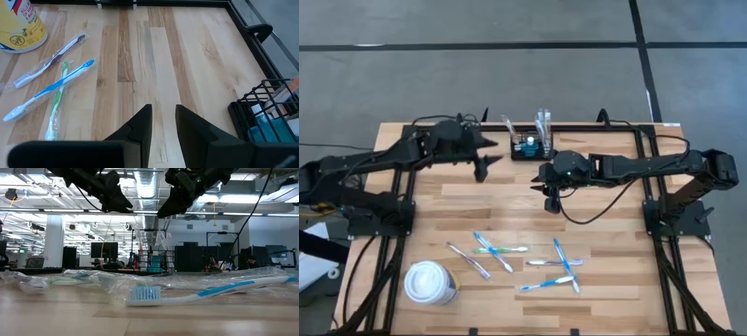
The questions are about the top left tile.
Q: How far across, left or right, is the yellow-labelled white paper cup near column 19, row 25 from the jaws?
A: Around 274 millimeters left.
Q: Estimate the distance from the camera to the yellow-labelled white paper cup near column 19, row 25.
A: Its depth is about 305 millimeters.
